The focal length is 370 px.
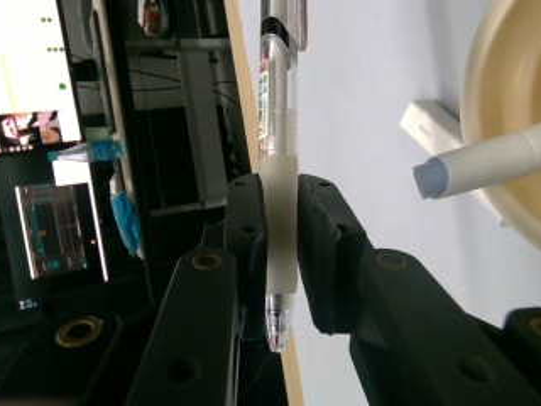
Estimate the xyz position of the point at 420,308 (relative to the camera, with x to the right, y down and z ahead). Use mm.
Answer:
(24, 17, 61)

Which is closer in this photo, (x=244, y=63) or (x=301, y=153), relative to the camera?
(x=301, y=153)

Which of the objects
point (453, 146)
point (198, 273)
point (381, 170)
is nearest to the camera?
point (198, 273)

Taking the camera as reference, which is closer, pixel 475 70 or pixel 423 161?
pixel 475 70

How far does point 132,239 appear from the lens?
3.646 feet

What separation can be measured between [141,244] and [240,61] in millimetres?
732

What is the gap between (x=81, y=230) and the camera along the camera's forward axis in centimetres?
133.9

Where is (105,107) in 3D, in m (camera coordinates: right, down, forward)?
(-0.591, -0.342, 1.286)

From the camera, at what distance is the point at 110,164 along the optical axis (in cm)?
135.3

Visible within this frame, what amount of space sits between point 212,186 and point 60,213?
65.8 centimetres

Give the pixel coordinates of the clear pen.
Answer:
[274, 170]

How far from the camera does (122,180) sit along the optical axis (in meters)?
1.18

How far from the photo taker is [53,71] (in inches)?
48.97

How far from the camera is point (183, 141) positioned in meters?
1.67

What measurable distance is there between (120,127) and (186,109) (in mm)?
598

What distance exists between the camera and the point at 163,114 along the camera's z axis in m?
1.64

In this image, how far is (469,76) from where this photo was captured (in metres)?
0.12

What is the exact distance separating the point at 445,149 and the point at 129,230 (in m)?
1.05
